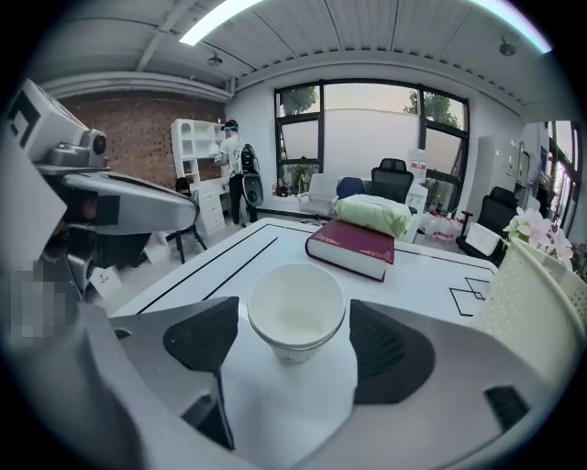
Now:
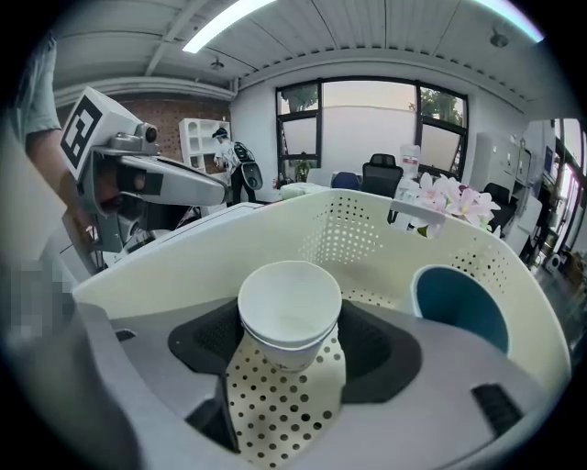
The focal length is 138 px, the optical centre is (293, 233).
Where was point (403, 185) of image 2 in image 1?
[412, 191]
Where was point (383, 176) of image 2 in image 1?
[393, 182]
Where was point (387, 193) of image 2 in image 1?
[398, 199]
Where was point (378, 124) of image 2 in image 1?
[382, 128]
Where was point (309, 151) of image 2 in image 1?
[310, 155]
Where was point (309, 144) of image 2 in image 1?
[309, 148]
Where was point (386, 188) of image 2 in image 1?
[396, 194]
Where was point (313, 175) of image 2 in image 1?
[316, 181]
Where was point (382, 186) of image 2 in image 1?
[391, 192]
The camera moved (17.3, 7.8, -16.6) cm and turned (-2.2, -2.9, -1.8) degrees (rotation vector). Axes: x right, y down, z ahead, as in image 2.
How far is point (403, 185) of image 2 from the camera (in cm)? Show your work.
Match in image 1: (412, 191)
Lens distortion: too large to triangulate
Estimated depth ≈ 148.8 cm
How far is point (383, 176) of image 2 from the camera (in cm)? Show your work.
Match in image 1: (393, 182)
Lens distortion: too large to triangulate
Estimated depth ≈ 147.0 cm
